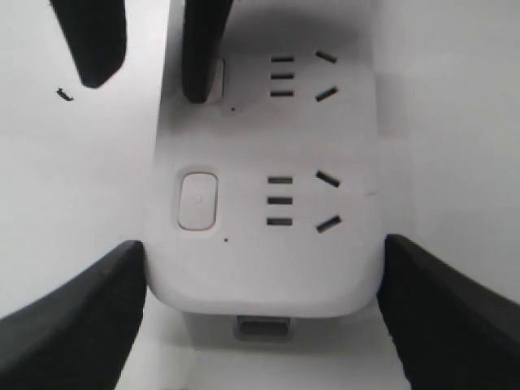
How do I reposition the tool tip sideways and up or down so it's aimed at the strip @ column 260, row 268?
0.1 centimetres left, 0.9 centimetres up
